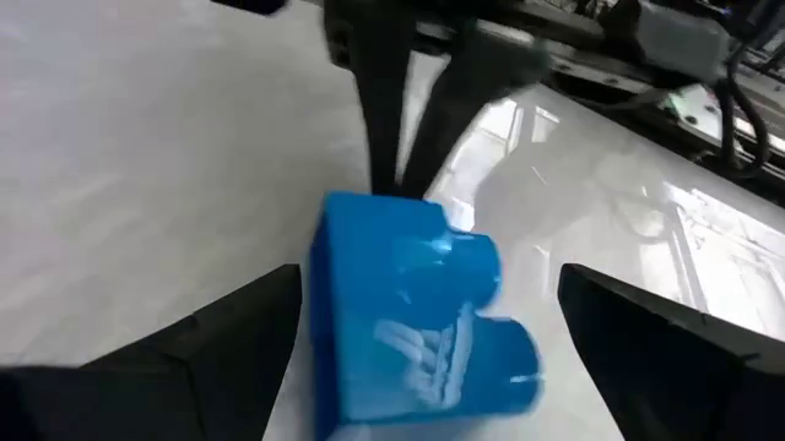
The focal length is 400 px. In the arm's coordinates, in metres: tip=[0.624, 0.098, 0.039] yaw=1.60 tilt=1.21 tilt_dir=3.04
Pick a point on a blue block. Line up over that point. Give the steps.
Blue block: at (396, 349)
Spot straight below the gripper: (423, 299)
Gap right in the image ≈ -0.006 m
Gap up in the image ≈ -0.015 m
Image right, in the arm's axes = (cos(yaw), sin(yaw)) = (cos(1.60), sin(1.60)) = (-0.029, 1.000)
Image up, in the arm's axes = (-sin(yaw), cos(yaw)) = (-1.000, -0.029)
Move = gap right × image right + gap up × image up = -0.006 × (-0.029, 1.000) + (-0.015) × (-1.000, -0.029) = (0.015, -0.006) m
Target = tip + move = (0.624, 0.098) + (0.015, -0.006) = (0.639, 0.092) m
Length of the move = √(0.015² + (-0.006)²) = 0.016 m
Already lined up (within 0.02 m)? 0.016 < 0.02, so yes
